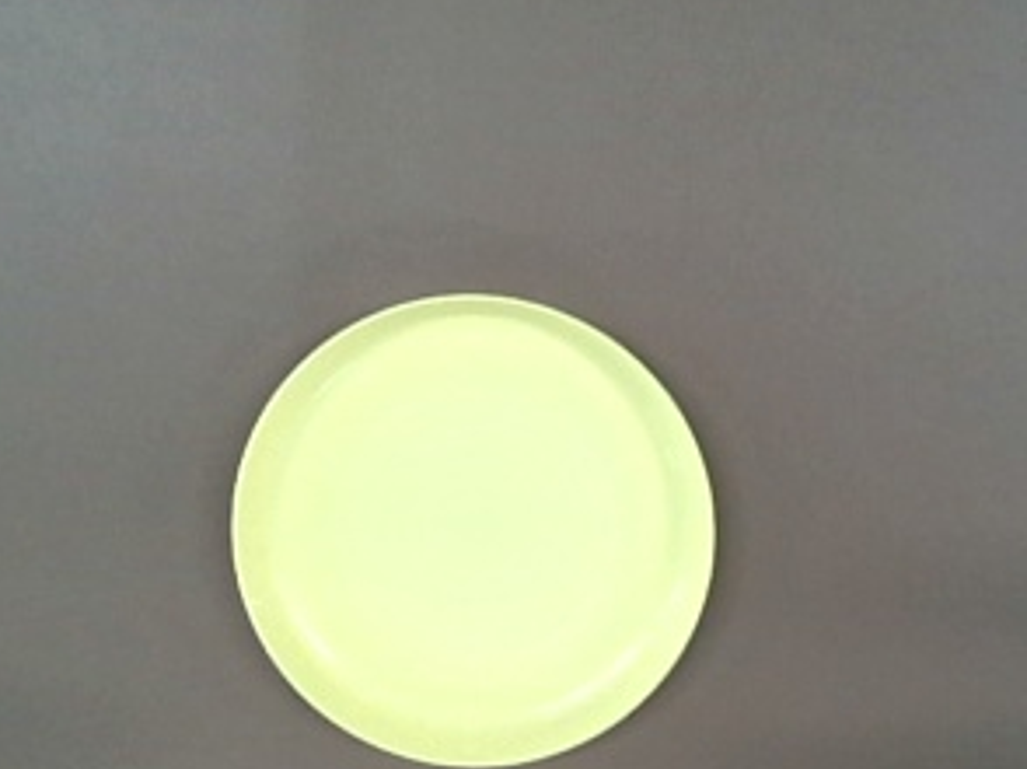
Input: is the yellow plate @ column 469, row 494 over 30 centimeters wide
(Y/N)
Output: N
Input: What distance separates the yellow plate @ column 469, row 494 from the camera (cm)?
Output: 52.4 centimeters
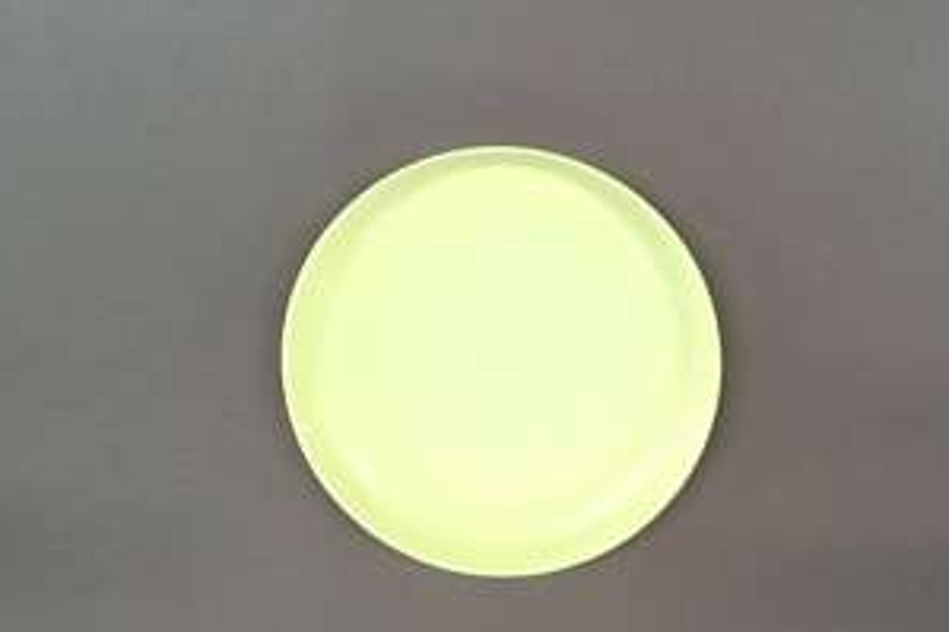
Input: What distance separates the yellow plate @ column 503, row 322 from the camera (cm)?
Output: 52.3 centimeters
